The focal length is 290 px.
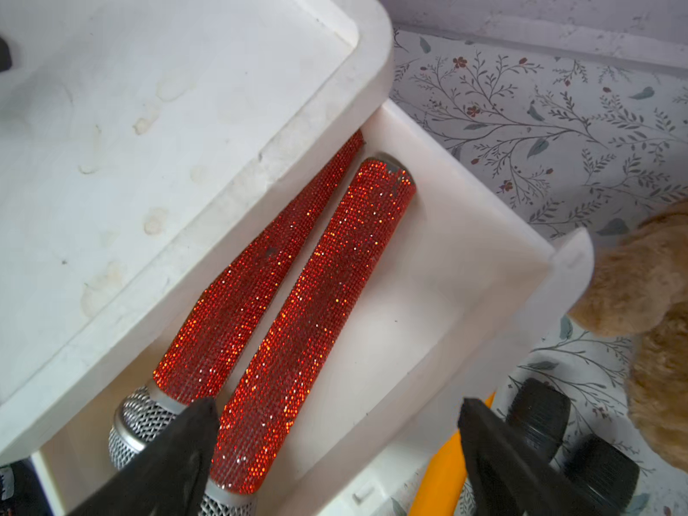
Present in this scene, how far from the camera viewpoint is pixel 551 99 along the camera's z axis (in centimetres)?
37.2

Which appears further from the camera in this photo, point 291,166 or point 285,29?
point 285,29

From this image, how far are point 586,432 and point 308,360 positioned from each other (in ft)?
1.038

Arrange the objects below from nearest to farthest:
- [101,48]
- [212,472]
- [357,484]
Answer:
1. [357,484]
2. [212,472]
3. [101,48]

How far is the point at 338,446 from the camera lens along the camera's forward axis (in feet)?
0.565

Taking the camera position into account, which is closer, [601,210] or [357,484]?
[357,484]

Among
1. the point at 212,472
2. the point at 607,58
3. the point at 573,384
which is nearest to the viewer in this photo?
the point at 212,472

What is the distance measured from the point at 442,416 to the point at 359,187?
0.376 ft

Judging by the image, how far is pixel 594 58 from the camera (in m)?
0.378

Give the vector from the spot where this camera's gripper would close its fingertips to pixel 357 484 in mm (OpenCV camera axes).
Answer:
(7, 36, 22)

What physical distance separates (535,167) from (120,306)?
0.424 meters

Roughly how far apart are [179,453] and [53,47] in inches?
9.35

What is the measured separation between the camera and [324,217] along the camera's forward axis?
0.615 feet

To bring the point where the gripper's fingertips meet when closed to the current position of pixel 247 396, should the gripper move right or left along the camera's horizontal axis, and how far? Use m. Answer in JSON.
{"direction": "left", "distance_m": 0.048}

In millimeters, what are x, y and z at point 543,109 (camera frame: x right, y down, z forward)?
(254, -177, 371)

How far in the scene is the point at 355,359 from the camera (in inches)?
7.38

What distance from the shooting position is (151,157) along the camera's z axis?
0.469 ft

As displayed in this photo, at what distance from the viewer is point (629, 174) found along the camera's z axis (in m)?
0.338

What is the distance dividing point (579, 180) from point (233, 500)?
0.436 metres

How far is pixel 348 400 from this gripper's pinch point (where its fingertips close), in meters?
0.095

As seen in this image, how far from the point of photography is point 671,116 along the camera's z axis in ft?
1.129

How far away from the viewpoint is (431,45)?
0.418 metres

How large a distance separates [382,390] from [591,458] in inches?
9.01

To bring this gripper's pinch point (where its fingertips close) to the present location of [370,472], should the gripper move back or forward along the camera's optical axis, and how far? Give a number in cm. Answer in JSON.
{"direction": "forward", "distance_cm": 2.2}

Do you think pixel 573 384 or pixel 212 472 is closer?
pixel 212 472

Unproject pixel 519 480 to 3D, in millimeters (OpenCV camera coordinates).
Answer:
(39, 46, 65)

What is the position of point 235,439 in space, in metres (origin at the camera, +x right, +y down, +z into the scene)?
(-0.053, 0.083, 0.142)
